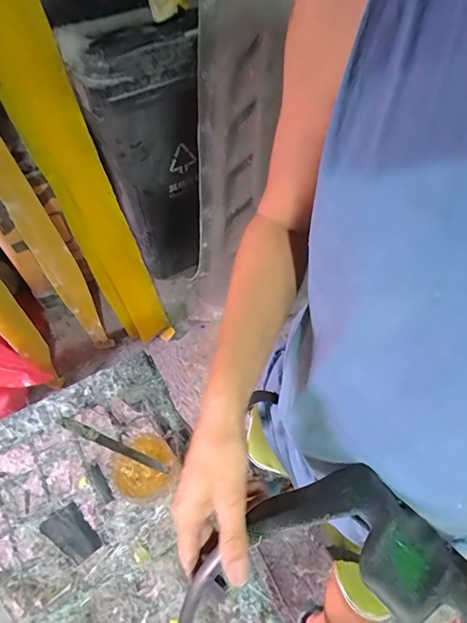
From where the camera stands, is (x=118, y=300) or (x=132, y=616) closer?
(x=132, y=616)

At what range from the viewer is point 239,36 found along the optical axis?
0.901 m

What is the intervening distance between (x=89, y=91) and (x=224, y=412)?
0.831 metres

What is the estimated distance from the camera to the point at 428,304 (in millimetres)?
251

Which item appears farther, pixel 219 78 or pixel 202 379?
pixel 202 379

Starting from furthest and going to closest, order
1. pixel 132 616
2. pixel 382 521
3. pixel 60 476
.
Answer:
pixel 60 476 → pixel 132 616 → pixel 382 521

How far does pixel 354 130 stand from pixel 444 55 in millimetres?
56

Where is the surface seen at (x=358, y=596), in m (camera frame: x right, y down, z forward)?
(0.215, 0.491, 0.714)

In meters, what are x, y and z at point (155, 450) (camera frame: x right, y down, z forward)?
(-0.102, 0.182, 0.542)

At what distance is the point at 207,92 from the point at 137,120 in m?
0.183

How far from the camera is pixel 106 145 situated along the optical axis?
104.2 centimetres

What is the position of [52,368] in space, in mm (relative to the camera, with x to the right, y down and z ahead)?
(-614, 192, 1401)

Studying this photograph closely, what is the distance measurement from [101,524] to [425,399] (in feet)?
1.433

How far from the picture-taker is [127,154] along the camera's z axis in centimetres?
108.9

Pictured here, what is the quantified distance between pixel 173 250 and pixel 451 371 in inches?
50.71

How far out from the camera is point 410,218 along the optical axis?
0.235 meters

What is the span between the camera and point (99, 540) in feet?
1.689

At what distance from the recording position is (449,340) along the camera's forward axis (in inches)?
9.97

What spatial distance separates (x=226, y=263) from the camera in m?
1.370

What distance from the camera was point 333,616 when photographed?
2.823 ft

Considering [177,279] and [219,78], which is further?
[177,279]

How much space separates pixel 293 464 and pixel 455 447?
10.29 inches

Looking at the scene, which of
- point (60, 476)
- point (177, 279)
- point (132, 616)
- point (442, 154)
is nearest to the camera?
point (442, 154)
